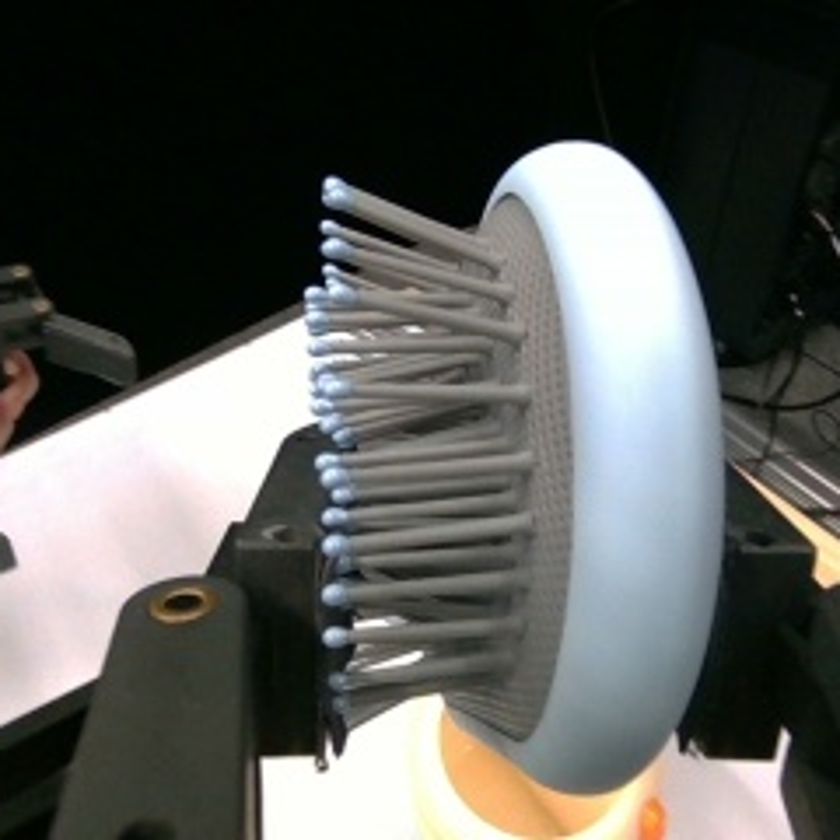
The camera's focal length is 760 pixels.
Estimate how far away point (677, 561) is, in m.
0.07
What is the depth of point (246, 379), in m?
0.61
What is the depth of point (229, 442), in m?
0.56
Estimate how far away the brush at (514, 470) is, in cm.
7.4
